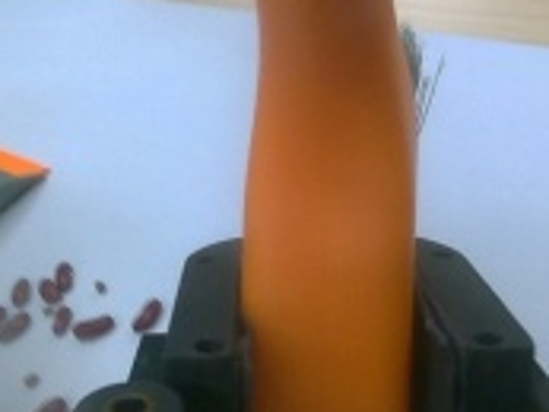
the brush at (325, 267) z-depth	8.2 cm
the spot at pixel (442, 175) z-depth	30.5 cm
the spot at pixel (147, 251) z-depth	31.3 cm
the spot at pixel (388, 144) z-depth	8.4 cm
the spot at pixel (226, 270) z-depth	9.7 cm
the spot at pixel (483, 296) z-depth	8.6 cm
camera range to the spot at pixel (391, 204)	8.4 cm
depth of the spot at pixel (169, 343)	7.7 cm
